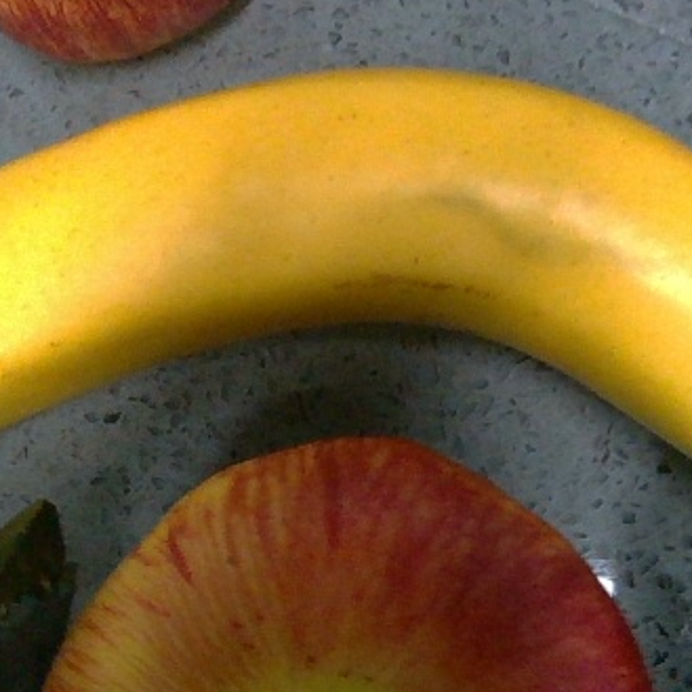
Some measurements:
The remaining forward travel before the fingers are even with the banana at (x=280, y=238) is 3.4 centimeters.
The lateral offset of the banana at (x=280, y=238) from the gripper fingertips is 1.4 centimeters left.
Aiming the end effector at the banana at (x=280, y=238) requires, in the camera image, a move up.
